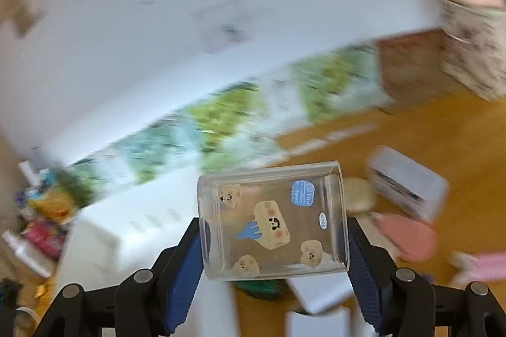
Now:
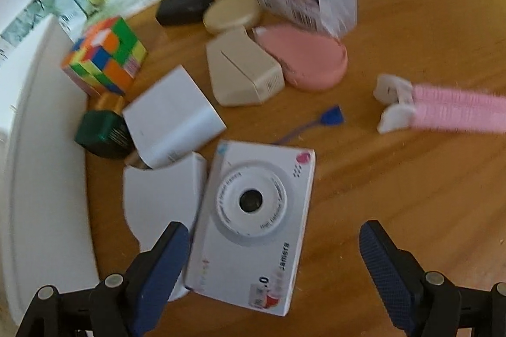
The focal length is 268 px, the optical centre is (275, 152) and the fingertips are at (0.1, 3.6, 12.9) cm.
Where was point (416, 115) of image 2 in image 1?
[475, 276]
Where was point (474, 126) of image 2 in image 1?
out of view
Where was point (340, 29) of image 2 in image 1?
[434, 218]
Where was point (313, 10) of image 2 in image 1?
[416, 206]
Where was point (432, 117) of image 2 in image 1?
[485, 276]
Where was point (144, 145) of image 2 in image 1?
[307, 300]
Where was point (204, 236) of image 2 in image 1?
out of view
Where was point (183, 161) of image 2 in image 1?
[337, 313]
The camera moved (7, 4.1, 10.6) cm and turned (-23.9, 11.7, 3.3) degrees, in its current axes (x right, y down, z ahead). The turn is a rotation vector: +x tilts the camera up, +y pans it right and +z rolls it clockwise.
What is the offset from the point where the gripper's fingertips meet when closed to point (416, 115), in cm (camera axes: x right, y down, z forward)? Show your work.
Same point in image 1: (475, 276)
Lens distortion: too large to triangulate
Depth by eye ≈ 14.4 cm
Right of the camera ≈ 8.5 cm
Down from the camera ≈ -2.3 cm
From the fingertips = (right, down, depth) − fingertips = (8.5, -2.3, 14.4) − (0.1, 3.6, 12.9) = (8.4, -5.9, 1.5) cm
Would the fingertips close on that exact spot? no
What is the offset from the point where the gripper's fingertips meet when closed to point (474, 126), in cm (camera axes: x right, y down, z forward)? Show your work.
Same point in image 1: out of view, so can't triangulate
Depth by eye ≈ 14.1 cm
Right of the camera ≈ 13.3 cm
Down from the camera ≈ -1.8 cm
From the fingertips = (right, down, depth) − fingertips = (13.3, -1.8, 14.1) − (0.1, 3.6, 12.9) = (13.2, -5.4, 1.2) cm
Would the fingertips close on that exact spot? no
